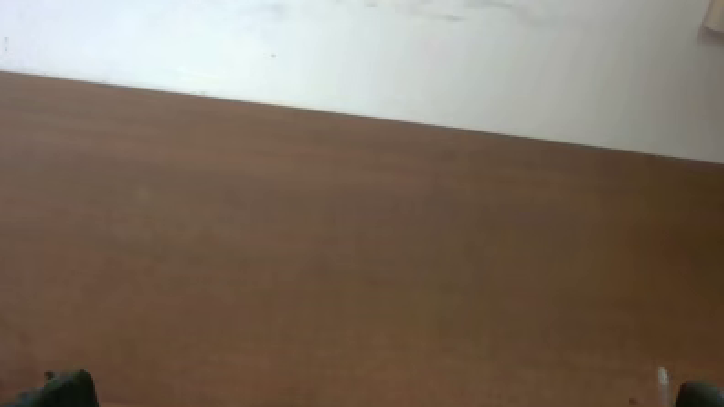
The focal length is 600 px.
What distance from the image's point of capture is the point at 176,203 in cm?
44.4

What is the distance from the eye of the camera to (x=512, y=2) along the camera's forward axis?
55.7 centimetres

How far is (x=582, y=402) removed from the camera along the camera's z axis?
32.2 centimetres

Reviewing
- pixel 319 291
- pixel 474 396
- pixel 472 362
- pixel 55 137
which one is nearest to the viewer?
pixel 474 396

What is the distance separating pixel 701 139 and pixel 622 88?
11.0cm

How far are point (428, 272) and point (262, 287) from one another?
0.11 meters

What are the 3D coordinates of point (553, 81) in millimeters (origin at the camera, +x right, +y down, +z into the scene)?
(195, -125, 592)

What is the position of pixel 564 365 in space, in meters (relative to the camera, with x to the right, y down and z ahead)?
(0.118, 0.095, 0.344)

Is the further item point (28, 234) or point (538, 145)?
point (538, 145)

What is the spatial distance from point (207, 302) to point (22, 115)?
1.004ft

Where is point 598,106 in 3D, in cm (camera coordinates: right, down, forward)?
(24.6, -10.1, 60.2)

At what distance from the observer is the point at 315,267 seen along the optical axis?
0.40 m

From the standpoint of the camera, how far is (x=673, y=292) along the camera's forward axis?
418 mm

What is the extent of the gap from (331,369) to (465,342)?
0.08 metres

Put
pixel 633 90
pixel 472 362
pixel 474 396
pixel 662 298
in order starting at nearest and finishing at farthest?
1. pixel 474 396
2. pixel 472 362
3. pixel 662 298
4. pixel 633 90

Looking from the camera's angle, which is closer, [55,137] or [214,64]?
[55,137]

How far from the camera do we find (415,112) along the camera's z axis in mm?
619

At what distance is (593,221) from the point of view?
0.49 meters

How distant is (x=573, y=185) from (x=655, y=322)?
7.25 inches

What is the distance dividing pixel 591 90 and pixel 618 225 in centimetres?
17.0

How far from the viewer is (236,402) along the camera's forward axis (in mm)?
299

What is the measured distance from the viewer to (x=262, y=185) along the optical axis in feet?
1.58

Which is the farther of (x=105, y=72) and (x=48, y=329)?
(x=105, y=72)
